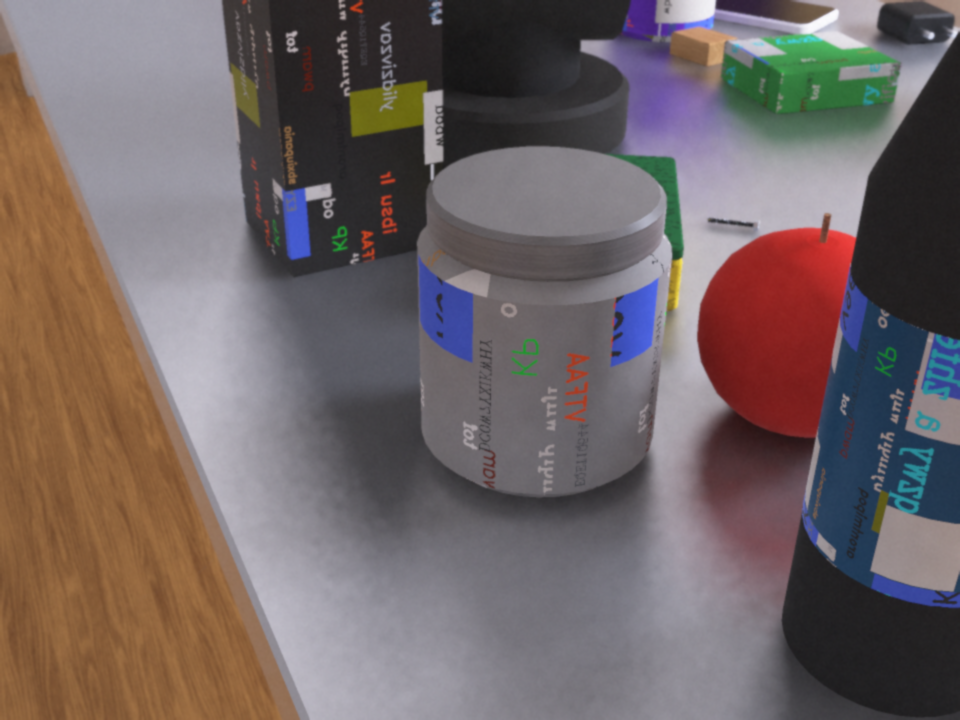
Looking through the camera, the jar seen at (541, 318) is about 34 centimeters away.
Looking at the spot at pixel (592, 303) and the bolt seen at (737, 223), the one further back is the bolt seen at (737, 223).
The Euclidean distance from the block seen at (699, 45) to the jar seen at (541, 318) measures 52 centimeters.
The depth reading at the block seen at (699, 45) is 80 centimeters.
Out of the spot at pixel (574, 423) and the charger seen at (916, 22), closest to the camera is the spot at pixel (574, 423).
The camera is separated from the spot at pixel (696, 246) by 55 centimeters.
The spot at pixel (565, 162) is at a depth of 38 centimeters.
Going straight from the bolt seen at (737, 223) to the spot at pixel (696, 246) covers 3 centimeters.
